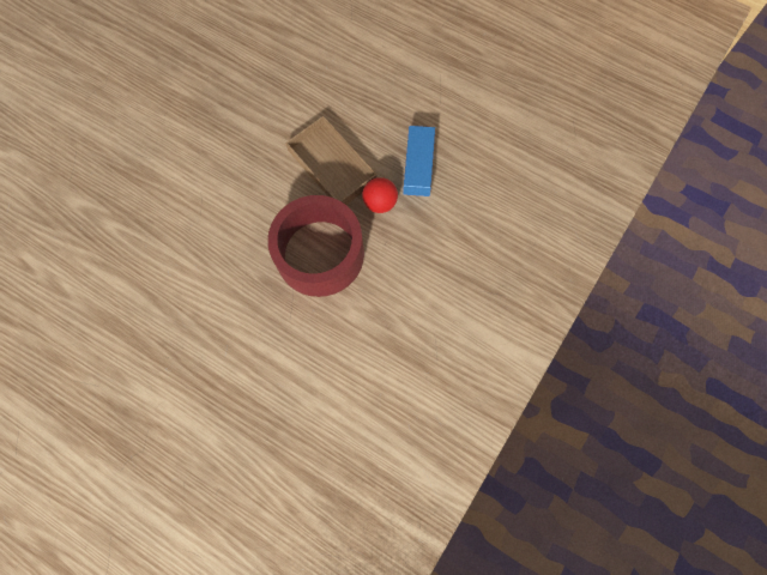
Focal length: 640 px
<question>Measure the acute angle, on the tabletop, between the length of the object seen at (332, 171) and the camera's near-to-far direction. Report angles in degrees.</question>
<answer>35</answer>
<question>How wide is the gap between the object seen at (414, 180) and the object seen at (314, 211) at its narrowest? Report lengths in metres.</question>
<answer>0.067</answer>
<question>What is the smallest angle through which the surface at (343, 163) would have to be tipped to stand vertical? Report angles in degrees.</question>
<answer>90</answer>
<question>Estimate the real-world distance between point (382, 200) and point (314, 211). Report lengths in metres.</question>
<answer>0.073</answer>
